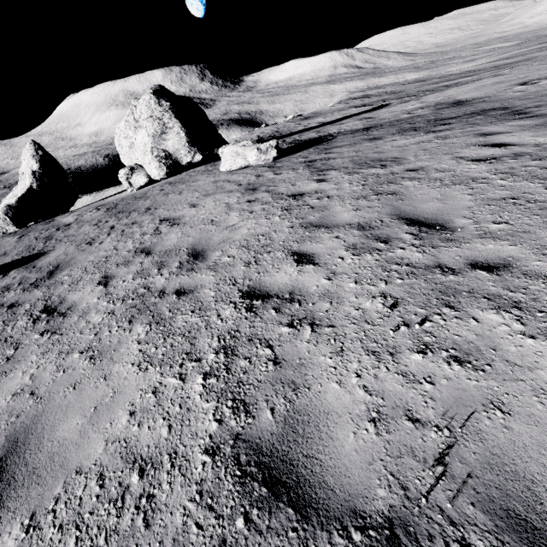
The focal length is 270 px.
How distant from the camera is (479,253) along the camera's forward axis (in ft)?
11.0

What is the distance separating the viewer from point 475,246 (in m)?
3.48

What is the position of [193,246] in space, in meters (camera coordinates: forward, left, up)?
(5.93, 1.73, 0.58)

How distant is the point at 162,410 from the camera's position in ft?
8.57

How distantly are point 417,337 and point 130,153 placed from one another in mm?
22375

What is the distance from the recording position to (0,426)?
297 centimetres

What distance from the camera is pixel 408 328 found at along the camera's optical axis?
106 inches

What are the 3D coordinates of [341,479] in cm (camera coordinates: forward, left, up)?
(183, -45, -137)

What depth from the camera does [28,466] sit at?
248 cm

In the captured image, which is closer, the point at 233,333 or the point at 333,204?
the point at 233,333

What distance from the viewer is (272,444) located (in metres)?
2.11

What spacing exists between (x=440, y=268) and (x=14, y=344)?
20.7ft

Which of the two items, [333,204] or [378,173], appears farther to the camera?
[378,173]

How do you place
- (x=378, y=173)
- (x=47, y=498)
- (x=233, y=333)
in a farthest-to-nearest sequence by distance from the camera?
(x=378, y=173), (x=233, y=333), (x=47, y=498)

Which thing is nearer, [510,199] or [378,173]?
[510,199]

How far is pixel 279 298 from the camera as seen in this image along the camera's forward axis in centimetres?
361

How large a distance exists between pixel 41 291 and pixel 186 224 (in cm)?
352

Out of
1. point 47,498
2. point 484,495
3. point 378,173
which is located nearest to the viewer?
point 484,495

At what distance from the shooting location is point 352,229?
4.71m

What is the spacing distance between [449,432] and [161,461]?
2195 mm

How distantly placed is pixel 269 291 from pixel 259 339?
880 millimetres

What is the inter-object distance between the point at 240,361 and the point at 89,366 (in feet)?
6.73

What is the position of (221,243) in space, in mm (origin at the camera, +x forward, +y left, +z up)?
(5691, 1076, 631)
